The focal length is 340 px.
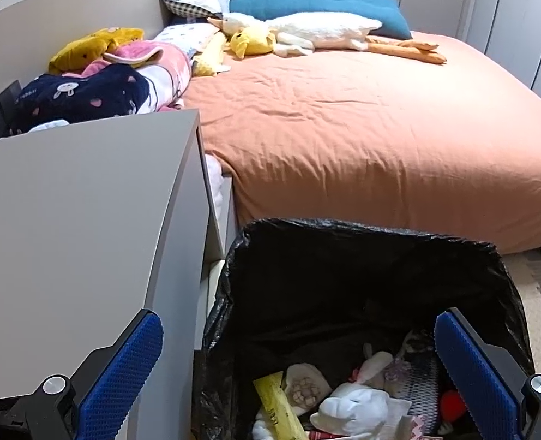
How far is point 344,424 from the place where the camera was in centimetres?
34.3

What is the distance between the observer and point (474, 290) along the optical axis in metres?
0.36

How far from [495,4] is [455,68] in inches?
64.93

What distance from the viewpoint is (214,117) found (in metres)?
0.97

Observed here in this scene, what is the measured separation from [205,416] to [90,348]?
0.11 meters

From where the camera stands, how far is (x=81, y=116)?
51.0 cm

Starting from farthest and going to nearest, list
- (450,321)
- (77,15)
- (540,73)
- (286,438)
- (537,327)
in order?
(540,73) > (537,327) > (77,15) > (286,438) > (450,321)

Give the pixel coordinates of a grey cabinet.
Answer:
(43, 235)

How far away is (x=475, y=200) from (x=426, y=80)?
0.61 metres

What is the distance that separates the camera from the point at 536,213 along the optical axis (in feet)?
3.04

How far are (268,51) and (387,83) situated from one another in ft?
1.77

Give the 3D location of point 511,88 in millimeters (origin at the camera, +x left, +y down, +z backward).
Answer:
(-1142, -652, -1231)

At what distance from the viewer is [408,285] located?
1.344 ft

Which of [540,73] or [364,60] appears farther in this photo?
[540,73]

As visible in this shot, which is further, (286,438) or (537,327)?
(537,327)

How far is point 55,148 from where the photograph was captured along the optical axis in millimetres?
388

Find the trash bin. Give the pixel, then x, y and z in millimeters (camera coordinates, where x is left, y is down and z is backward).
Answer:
[506, 285], at (-271, 76, -316)

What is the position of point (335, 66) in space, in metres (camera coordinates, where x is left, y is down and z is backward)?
(-0.256, -0.630, -1.267)

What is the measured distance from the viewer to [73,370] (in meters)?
0.19

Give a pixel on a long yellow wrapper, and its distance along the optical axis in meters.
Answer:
[285, 419], 0.355 meters
